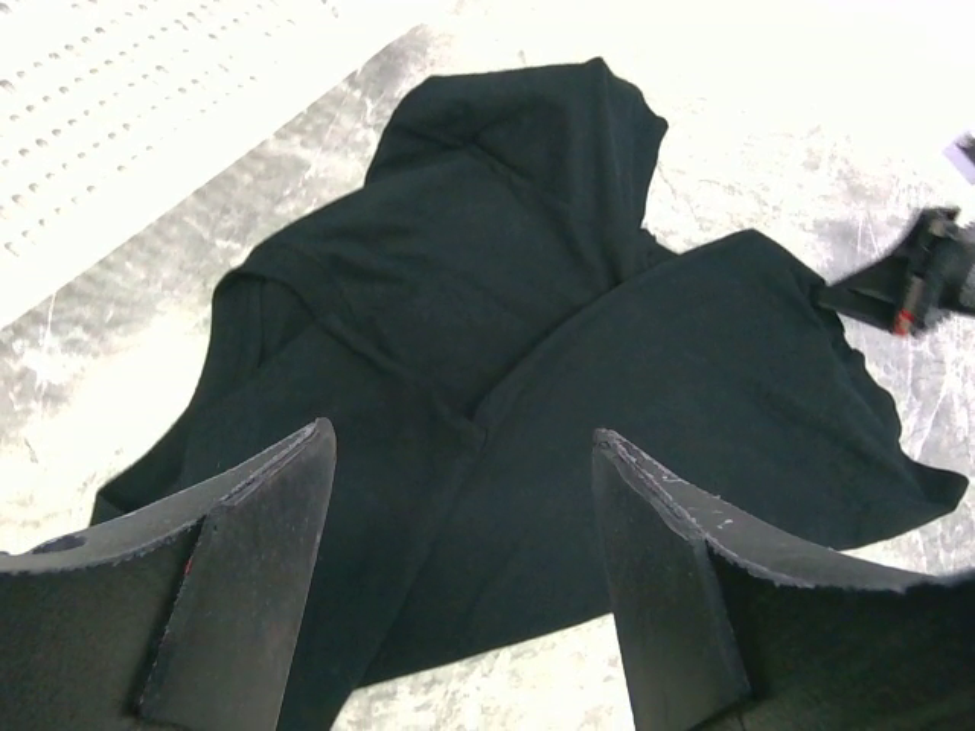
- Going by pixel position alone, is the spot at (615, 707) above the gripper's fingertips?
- no
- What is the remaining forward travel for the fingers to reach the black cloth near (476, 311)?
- approximately 20.9 cm
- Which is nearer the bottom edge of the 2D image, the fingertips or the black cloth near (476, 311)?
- the fingertips
